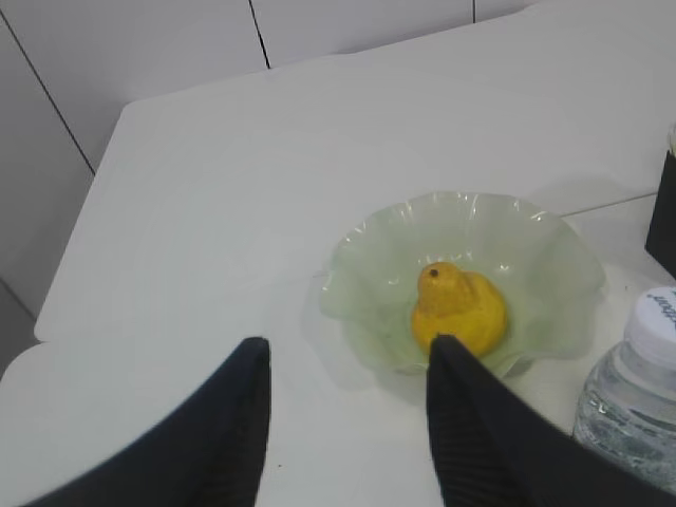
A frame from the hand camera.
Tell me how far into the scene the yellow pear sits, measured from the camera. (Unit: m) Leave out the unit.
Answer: 0.380
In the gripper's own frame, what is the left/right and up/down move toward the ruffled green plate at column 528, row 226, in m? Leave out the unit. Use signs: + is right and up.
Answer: (0.164, -0.085)
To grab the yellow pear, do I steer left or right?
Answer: right
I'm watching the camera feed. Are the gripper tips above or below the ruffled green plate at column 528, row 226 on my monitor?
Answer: below
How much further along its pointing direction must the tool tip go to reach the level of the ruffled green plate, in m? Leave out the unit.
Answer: 0.336
